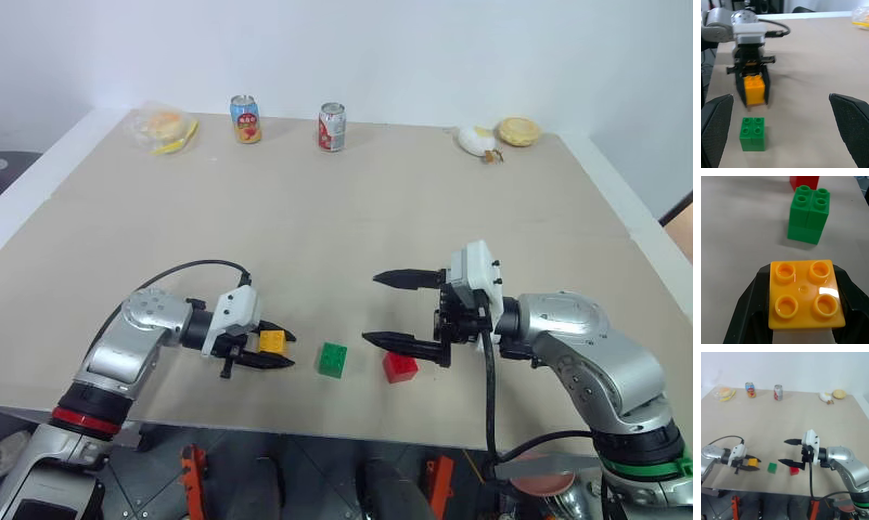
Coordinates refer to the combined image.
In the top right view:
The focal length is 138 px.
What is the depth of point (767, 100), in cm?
24.2
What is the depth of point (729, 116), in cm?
9.2
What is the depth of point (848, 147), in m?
0.079
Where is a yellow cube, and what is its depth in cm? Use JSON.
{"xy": [753, 89], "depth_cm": 22.7}
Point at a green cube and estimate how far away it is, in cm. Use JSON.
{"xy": [751, 133], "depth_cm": 16.9}
